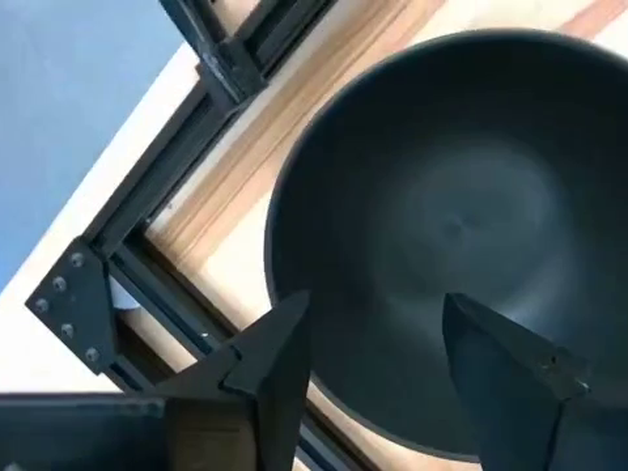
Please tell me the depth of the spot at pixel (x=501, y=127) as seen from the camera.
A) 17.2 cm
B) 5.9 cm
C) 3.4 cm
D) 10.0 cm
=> A
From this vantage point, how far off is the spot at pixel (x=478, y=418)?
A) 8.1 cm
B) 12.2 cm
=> A
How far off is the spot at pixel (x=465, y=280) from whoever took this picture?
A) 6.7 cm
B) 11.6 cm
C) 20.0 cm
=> C
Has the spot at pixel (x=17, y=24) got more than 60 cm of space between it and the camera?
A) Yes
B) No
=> A
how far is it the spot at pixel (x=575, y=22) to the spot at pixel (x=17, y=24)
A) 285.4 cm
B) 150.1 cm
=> B
